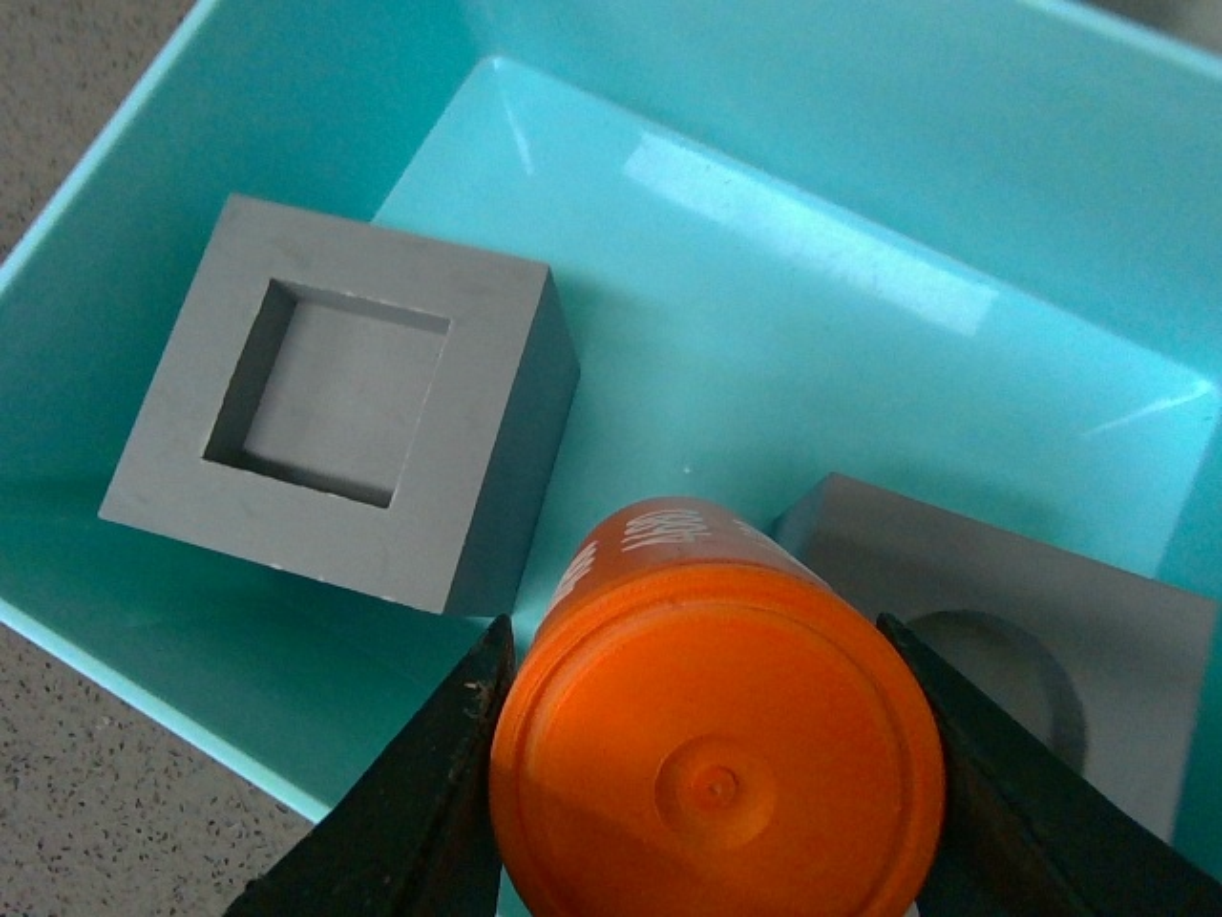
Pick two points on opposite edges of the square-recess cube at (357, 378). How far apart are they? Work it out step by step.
Real size ≈ 8.6 cm
Endpoints: (302, 573), (400, 233)
Size in pixels = sqrt((400 - 302)^2 + (573 - 233)^2) = 354 px
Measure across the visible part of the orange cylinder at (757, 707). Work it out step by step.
Real size ≈ 4.3 cm
Endpoints: (505, 707), (927, 707)
Size in pixels = 927 - 505 = 422 px
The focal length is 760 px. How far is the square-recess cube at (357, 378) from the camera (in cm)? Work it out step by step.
Distance = focal length * real size / size in pixels = 760 * 8.6 / 354 = 18.5 cm
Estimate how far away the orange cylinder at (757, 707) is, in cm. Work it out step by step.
Distance = focal length * real size / size in pixels = 760 * 4.3 / 422 = 7.7 cm
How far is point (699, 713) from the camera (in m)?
0.075
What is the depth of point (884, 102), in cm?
21.6
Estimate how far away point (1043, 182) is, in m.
0.213
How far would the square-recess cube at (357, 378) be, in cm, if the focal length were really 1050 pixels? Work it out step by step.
Distance = focal length * real size / size in pixels = 1050 * 8.6 / 354 = 25.5 cm
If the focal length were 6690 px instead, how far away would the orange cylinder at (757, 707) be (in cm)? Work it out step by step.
Distance = focal length * real size / size in pixels = 6690 * 4.3 / 422 = 68.2 cm
